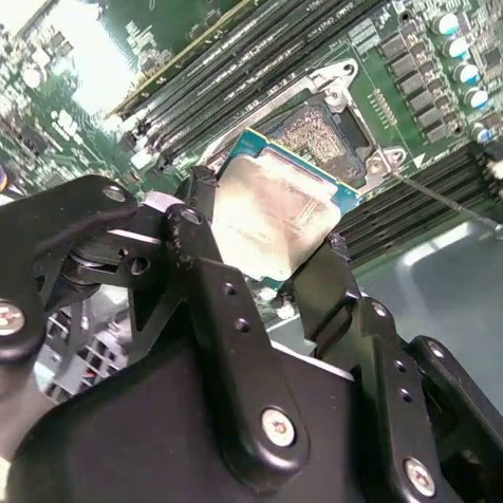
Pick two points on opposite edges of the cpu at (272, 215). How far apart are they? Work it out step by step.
Physical span ≈ 4.2 cm
Opposite edges: (216, 182), (320, 244)
Apparent span = √((320 - 216)² + (244 - 182)²) = 121 px
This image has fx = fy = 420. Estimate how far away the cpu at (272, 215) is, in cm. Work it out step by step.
Depth = focal length × physical span / apparent span = 420 × 4.2 / 121 = 14.6 cm
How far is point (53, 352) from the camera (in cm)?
22.7
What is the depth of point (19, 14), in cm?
18.9
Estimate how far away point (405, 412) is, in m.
0.080
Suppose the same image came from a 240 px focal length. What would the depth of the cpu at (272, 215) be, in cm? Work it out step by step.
Depth = focal length × physical span / apparent span = 240 × 4.2 / 121 = 8.3 cm
